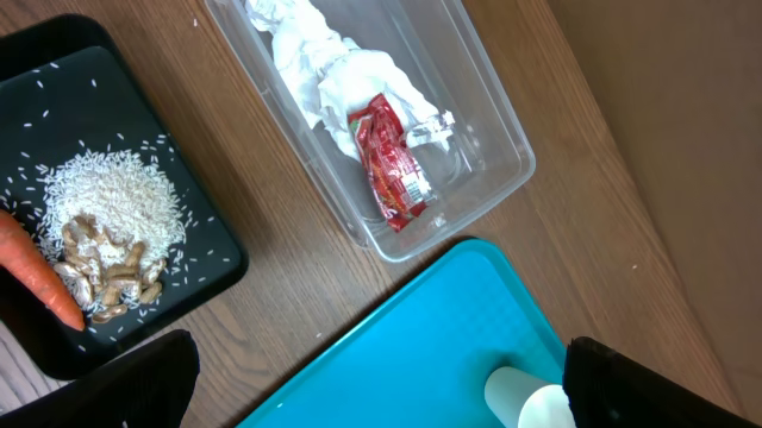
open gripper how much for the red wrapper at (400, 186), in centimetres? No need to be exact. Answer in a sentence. A grasp on the red wrapper at (400, 186) requires a jaw opening of about 5 cm.
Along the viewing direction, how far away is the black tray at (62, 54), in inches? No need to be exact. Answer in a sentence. From where the picture was taken, the black tray at (62, 54) is about 14 in away.
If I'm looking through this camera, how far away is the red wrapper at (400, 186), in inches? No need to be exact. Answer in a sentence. Seen from the camera, the red wrapper at (400, 186) lies at a depth of 16 in.
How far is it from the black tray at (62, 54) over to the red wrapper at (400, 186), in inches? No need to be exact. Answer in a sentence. Measured in 3D, the distance from the black tray at (62, 54) to the red wrapper at (400, 186) is 13 in.
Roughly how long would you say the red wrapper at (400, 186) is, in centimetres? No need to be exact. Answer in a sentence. Along its longest axis, the red wrapper at (400, 186) measures 12 cm.
